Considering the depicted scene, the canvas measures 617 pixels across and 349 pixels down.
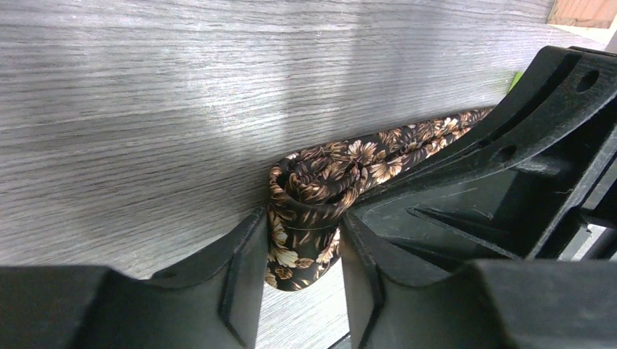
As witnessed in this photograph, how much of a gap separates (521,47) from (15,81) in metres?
0.352

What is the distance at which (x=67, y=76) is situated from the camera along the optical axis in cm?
8.5

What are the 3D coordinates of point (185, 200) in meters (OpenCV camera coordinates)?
(-0.049, 0.009, 0.124)

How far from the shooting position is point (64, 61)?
0.083 m

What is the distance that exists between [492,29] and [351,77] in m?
0.154

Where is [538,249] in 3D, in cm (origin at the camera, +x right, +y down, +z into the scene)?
(8.8, 2.8, 11.9)

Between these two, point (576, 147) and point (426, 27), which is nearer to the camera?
point (576, 147)

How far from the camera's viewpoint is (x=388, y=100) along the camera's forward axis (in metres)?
0.185

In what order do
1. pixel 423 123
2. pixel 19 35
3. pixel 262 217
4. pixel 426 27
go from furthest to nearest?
pixel 423 123
pixel 426 27
pixel 262 217
pixel 19 35

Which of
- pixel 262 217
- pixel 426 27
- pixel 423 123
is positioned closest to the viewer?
pixel 262 217

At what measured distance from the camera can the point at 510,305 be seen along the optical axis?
3.1 cm

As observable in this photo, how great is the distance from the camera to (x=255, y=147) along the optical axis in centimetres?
13.6

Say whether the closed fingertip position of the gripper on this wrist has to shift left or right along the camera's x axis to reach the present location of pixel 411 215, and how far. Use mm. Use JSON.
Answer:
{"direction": "right", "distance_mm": 49}

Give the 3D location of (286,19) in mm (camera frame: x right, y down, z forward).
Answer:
(-8, -60, 120)

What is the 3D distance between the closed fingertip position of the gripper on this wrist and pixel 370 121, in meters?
0.071

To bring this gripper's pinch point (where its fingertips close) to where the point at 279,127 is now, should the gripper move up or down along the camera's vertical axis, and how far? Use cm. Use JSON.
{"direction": "up", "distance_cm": 4.0}

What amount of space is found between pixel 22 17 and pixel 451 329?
110 millimetres

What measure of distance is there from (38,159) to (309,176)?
94mm

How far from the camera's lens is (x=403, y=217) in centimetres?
14.5

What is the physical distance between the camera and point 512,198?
0.417 feet

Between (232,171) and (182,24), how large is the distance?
58 millimetres

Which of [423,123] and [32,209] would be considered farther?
[423,123]

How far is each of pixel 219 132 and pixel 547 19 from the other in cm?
34.6

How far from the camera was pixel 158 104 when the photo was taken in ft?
0.338

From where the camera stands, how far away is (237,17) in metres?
0.108

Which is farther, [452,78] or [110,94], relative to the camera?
[452,78]

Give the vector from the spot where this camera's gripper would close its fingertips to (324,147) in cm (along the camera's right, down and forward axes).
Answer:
(1.1, -3.3, 1.2)
